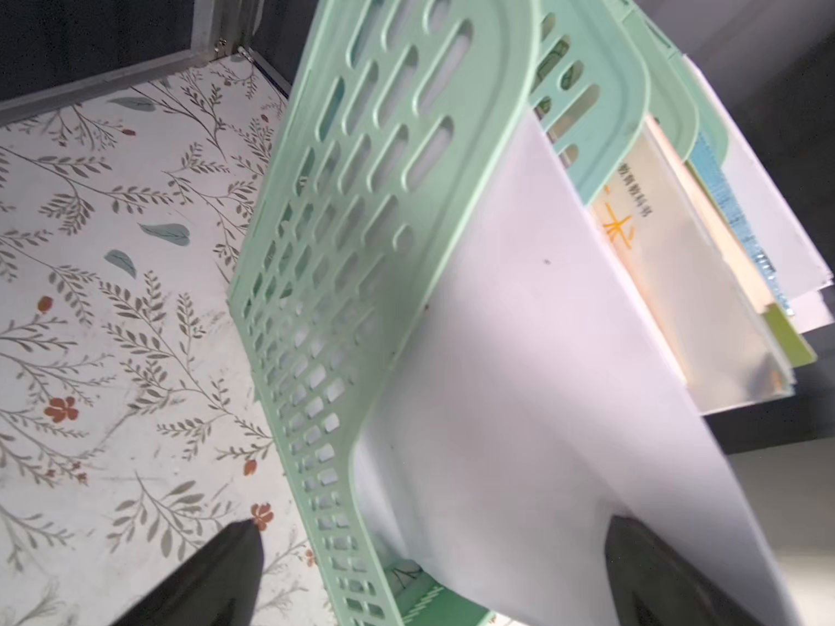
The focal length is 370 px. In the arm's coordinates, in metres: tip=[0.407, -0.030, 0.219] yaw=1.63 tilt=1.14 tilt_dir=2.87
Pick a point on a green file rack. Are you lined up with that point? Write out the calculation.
Green file rack: pixel (358, 228)
Going straight down, the gripper lands at: (245, 564)
Offset right in the image ≈ -0.026 m, after correcting for the viewing angle (in raw pixels, the point is right of the landing spot)
Offset up in the image ≈ 0.098 m
Image right, in the arm's axes = (cos(yaw), sin(yaw)) = (cos(1.63), sin(1.63)) = (-0.059, 0.998)
Image up, in the arm's axes = (-sin(yaw), cos(yaw)) = (-0.998, -0.059)
Move = offset right × image right + offset up × image up = -0.026 × (-0.059, 0.998) + 0.098 × (-0.998, -0.059) = (-0.096, -0.032) m
New position = tip + move = (0.407, -0.030) + (-0.096, -0.032) = (0.311, -0.062) m
Distance to move = √((-0.096)² + (-0.032)²) = 0.101 m
Lined up (within 0.02 m)? 0.101 ≥ 0.02, so no
